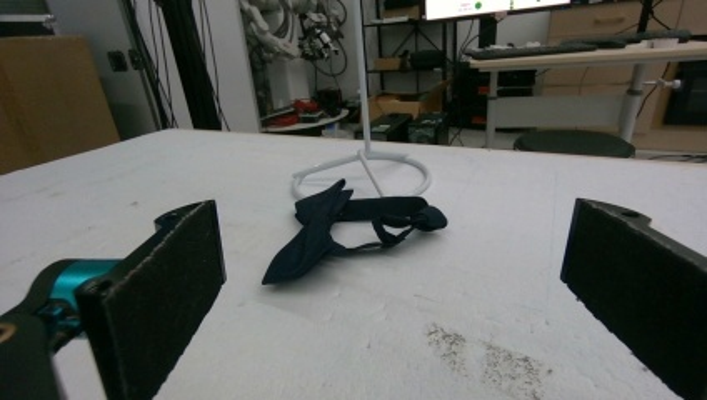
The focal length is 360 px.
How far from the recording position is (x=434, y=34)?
3064 millimetres

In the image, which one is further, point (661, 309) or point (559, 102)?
point (559, 102)

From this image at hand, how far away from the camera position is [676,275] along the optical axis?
0.063 m

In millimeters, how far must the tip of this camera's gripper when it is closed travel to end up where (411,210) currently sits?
169

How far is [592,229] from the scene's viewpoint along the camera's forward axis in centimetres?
8.3

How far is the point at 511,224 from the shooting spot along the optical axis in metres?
0.264

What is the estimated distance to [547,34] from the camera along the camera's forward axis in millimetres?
2265

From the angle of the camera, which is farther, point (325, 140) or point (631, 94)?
point (631, 94)

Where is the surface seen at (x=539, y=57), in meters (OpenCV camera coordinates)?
(0.690, -0.527, 1.334)

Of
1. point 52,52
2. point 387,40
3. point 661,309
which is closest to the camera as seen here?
point 661,309

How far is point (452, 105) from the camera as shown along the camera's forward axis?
2.695 meters

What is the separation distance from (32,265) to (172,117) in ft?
5.357

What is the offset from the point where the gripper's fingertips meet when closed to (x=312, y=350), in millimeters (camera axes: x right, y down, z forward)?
(-28, 66, 62)

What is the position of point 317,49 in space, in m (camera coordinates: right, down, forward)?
(-0.305, -1.301, 3.127)

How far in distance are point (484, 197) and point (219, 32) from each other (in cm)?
253.1

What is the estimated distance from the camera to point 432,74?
309.2 centimetres

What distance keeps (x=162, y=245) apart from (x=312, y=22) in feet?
10.895

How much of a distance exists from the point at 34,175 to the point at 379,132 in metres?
1.377

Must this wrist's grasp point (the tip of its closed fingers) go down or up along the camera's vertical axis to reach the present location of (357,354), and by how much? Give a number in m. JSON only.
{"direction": "down", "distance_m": 0.066}

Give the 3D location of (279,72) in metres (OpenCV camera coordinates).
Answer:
(-0.629, -1.086, 3.093)

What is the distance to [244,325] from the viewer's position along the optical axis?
0.194 metres

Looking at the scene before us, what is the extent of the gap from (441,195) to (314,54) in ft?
10.228

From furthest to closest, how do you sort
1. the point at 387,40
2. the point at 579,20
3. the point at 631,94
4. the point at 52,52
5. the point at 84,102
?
the point at 387,40 → the point at 579,20 → the point at 84,102 → the point at 52,52 → the point at 631,94

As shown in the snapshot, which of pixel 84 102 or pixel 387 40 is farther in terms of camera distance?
pixel 387 40

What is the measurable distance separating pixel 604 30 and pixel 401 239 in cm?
240.3

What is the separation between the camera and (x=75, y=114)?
5.688 feet

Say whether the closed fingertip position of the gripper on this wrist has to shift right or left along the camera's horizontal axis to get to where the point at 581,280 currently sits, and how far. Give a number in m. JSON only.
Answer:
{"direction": "right", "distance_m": 0.046}
